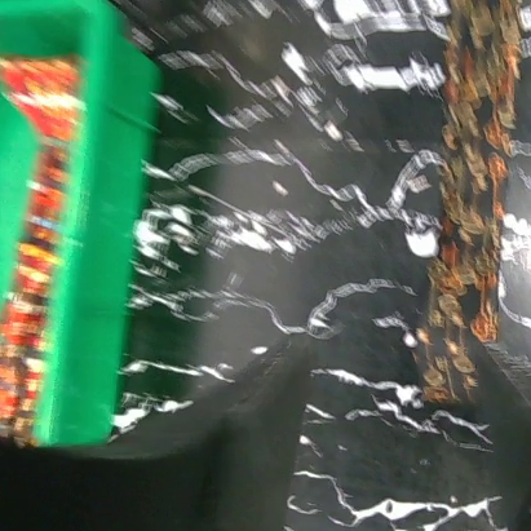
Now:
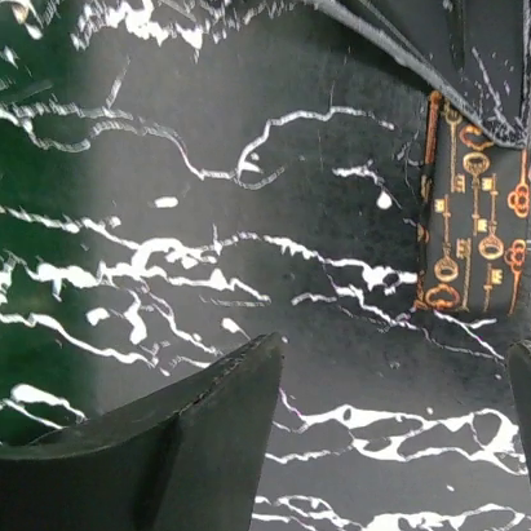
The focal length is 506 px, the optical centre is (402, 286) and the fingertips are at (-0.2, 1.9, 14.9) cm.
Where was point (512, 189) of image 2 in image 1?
[473, 318]
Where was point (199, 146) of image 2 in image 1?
[285, 311]
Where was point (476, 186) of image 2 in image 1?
[447, 318]
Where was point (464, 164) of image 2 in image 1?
[440, 305]
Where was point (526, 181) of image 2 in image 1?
[485, 313]
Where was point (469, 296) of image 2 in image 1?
[455, 393]
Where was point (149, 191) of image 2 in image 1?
[249, 343]
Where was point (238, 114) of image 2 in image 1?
[311, 289]
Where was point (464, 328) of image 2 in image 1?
[473, 430]
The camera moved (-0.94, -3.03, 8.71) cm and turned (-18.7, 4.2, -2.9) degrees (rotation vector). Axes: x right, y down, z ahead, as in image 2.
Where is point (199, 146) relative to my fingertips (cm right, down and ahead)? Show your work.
In image 1: (285, 311)
Lens distortion: small
Without the rotation = (285, 311) rotated by (18.7, -4.2, 2.9) degrees = (242, 133)
Disparity in x = 242 - 199 = 43 px
Pixels from centre = 242 - 402 = -160 px
Depth = (focal length * move right - pixels from centre * move ahead) / disparity = (506 * (-0.94) - (-160) * 8.71) / 43 = (-475.64 - (-1393.6)) / 43 = 917.96 / 43 = 21.3 cm
Right of the camera = (x - centre x) * depth / focal length = (199 - 402) * 21.3 / 506 = -8.5 cm
Down from the camera = (y - centre y) * depth / focal length = (146 - 286) * 21.3 / 506 = -5.9 cm
Offset = (right, down, depth) - fingertips = (-8.5, -5.9, 21.3) - (-0.2, 1.9, 14.9) = (-8.3, -7.8, 6.4) cm
Is that point where the fingertips would close? no
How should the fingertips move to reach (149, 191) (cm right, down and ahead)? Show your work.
In image 1: (249, 343)
Lens distortion: small
Without the rotation = (249, 343) rotated by (18.7, -4.2, 2.9) degrees = (205, 166)
Disparity in x = 205 - 149 = 56 px
Pixels from centre = 205 - 402 = -197 px
Depth = (focal length * move right - pixels from centre * move ahead) / disparity = (506 * (-0.94) - (-197) * 8.71) / 56 = (-475.64 - (-1715.87)) / 56 = 1240.23 / 56 = 22.1 cm
Right of the camera ≈ -11.2 cm
Down from the camera ≈ -4.2 cm
Offset = (right, down, depth) - fingertips = (-11.2, -4.2, 22.1) - (-0.2, 1.9, 14.9) = (-11.0, -6.1, 7.2) cm
Is that point where the fingertips would close? no
